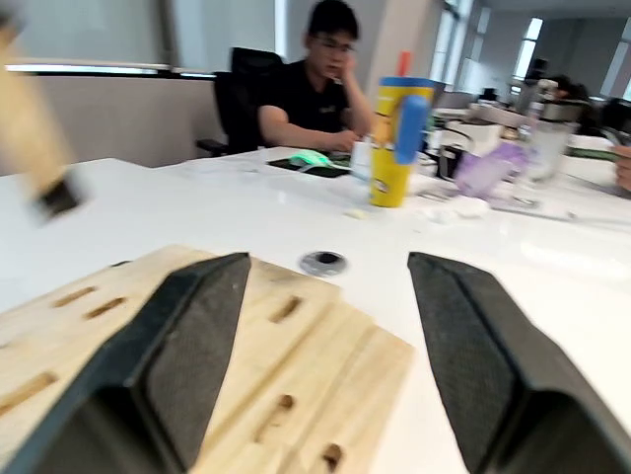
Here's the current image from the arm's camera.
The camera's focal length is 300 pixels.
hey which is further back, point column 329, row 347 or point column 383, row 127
point column 383, row 127
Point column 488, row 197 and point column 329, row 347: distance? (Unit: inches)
20.7
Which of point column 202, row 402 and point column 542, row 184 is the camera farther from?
point column 542, row 184
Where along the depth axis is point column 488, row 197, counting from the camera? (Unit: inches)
23.1
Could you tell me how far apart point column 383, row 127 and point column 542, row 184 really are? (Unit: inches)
12.4
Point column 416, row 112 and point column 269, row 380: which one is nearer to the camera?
point column 269, row 380
